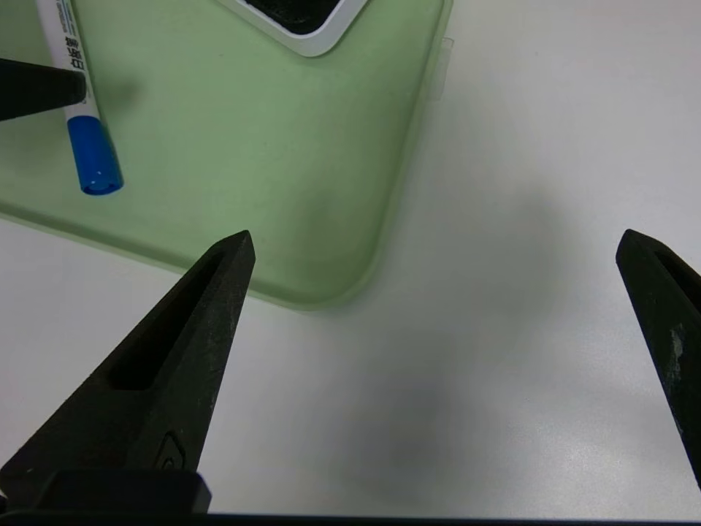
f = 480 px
Between the surface at [358, 502] and the surface at [699, 256], the more distant from the lens is the surface at [358, 502].
In this image, the depth of the desk at [506, 351] is roughly 20 centimetres.
The surface at [96, 410] sits 7 centimetres from the camera.
From the viewpoint of this photo, the surface at [461, 291] is 20 centimetres away.
A straight line from the surface at [358, 502] to the desk at [506, 351] would be 9 centimetres long.
